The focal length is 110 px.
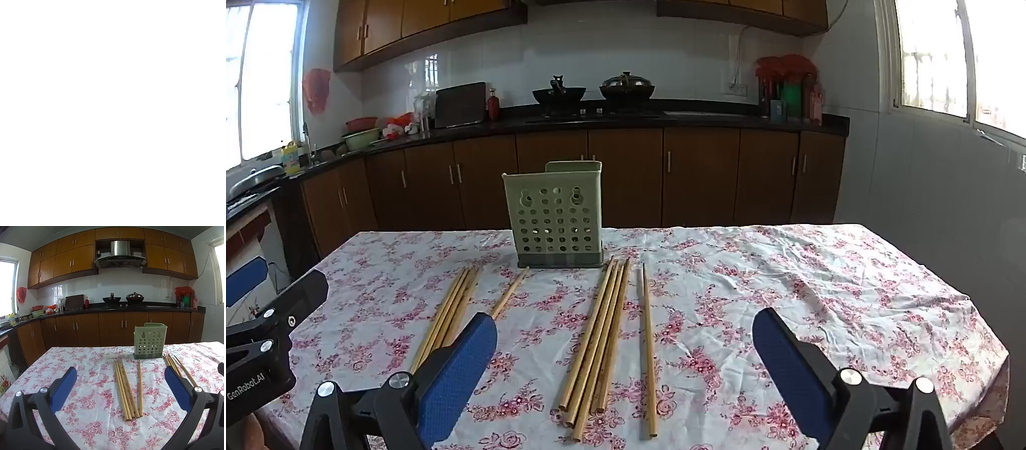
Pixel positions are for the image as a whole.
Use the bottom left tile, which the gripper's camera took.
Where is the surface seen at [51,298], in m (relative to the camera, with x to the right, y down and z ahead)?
(-1.401, -0.900, 2.029)

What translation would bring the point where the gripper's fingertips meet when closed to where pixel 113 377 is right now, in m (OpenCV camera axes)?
(-0.007, 0.095, 0.204)

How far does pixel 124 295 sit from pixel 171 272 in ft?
3.440

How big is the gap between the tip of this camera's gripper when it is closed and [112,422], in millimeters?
158

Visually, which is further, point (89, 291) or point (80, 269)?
point (89, 291)

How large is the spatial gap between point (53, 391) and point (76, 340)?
5.541 ft

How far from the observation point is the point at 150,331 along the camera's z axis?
0.386 meters

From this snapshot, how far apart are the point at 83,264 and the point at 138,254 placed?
1115 mm

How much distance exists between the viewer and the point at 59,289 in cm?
196.0

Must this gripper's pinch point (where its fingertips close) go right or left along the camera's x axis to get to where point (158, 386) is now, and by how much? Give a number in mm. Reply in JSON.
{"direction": "right", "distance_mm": 126}

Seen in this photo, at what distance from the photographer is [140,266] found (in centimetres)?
166.4

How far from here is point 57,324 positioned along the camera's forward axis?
1611mm

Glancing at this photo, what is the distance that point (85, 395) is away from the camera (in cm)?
25.9

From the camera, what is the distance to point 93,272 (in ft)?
5.553

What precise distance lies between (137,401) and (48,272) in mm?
2323

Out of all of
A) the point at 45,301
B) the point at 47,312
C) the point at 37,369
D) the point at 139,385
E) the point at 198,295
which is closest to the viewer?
the point at 139,385

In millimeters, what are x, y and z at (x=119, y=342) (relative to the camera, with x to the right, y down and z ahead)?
(121, 65, 1642)

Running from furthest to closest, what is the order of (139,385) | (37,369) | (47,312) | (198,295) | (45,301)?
(45,301)
(47,312)
(198,295)
(37,369)
(139,385)

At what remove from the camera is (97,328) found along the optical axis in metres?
1.589

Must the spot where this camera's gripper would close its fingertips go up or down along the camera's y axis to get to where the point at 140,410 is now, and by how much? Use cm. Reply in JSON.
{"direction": "down", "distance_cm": 13.4}

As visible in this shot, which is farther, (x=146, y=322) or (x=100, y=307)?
(x=100, y=307)

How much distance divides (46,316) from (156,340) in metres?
1.847

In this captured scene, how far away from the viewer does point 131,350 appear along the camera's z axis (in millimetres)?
512

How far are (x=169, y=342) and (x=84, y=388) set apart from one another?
1.671 metres

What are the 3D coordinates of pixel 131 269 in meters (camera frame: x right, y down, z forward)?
(0.350, -1.361, 1.748)

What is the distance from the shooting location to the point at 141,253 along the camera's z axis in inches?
60.97

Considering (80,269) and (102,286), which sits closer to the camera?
(80,269)
